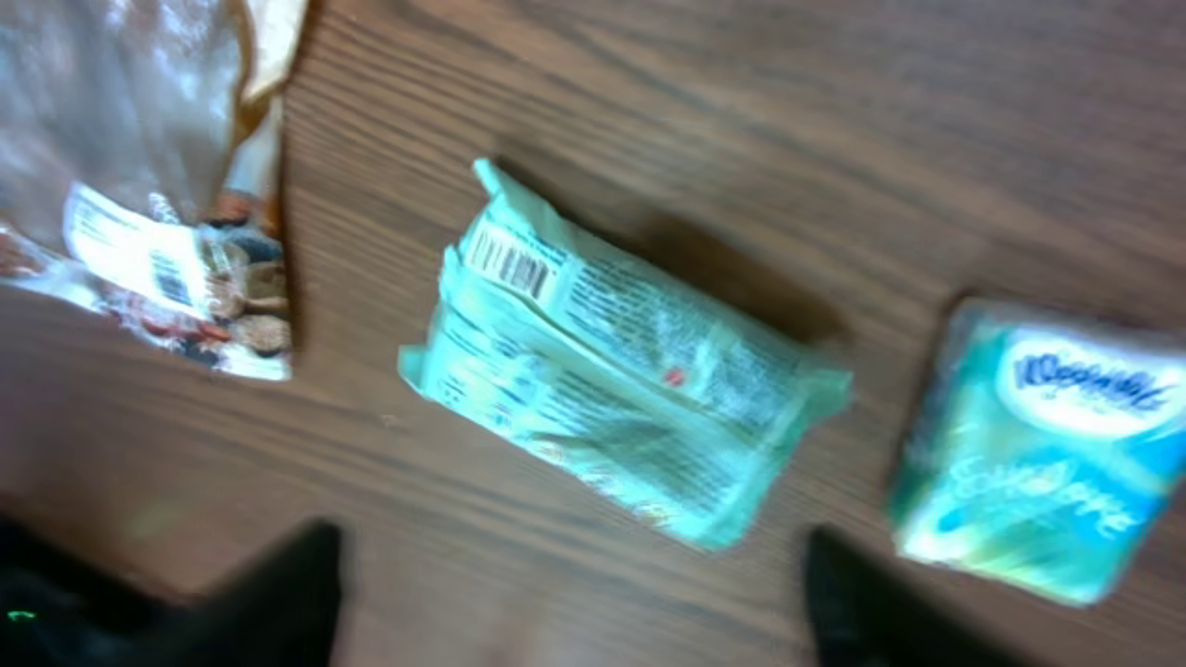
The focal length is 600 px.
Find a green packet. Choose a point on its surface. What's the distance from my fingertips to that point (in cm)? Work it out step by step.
Where the fingertips would meet: at (586, 551), depth ~ 9.5 cm
Green packet: at (612, 369), depth ~ 17.9 cm
Ahead = object depth - fingertip depth = 17.9 - 9.5 = 8.4 cm
Right of the fingertips ~ 0.8 cm
Down from the fingertips ~ -2.3 cm
Distance = sqrt(ahead**2 + right**2 + down**2) = sqrt(8.4**2 + 0.8**2 + (-2.3)**2) = 8.7 cm
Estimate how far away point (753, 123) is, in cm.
16.5
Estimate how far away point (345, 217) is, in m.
0.22
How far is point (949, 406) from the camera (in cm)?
15.7
